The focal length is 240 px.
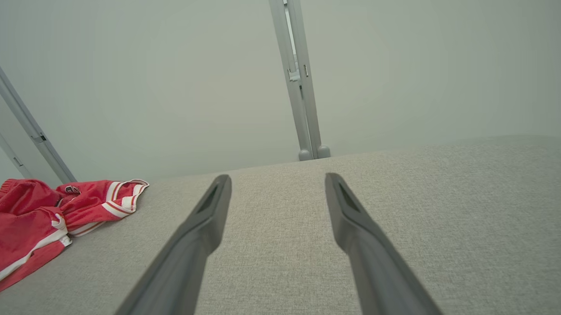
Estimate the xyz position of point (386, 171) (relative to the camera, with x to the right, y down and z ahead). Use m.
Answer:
(0.157, 0.022, 0.359)

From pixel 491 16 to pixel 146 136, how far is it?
1.005 m

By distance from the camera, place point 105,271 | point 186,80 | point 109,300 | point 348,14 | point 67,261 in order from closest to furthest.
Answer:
1. point 109,300
2. point 105,271
3. point 67,261
4. point 348,14
5. point 186,80

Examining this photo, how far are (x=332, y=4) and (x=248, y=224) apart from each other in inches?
22.48

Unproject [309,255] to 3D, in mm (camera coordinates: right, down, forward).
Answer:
(30, 102, 246)

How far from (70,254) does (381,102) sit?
74.6cm

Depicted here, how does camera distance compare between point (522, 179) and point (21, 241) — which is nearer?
point (522, 179)

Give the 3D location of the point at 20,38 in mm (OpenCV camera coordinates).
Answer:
(-799, -368, 656)

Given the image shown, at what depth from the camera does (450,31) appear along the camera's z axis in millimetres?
586

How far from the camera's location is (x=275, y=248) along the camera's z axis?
26.2 centimetres

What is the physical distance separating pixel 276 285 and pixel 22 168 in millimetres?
1007

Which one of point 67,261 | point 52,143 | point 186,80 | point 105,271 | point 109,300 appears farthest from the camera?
point 52,143

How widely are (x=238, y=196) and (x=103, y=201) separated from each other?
0.859 feet

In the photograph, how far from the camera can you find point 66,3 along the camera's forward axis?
611 mm

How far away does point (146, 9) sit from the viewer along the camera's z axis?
61.4 cm

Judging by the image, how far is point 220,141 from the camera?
76.0 centimetres

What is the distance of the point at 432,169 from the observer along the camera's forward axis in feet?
1.121

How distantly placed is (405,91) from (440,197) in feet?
1.484

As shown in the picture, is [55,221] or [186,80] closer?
[55,221]

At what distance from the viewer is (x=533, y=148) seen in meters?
0.342

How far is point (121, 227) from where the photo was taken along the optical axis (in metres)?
0.363

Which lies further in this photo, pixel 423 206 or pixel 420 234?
pixel 423 206

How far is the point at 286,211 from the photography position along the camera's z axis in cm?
31.4
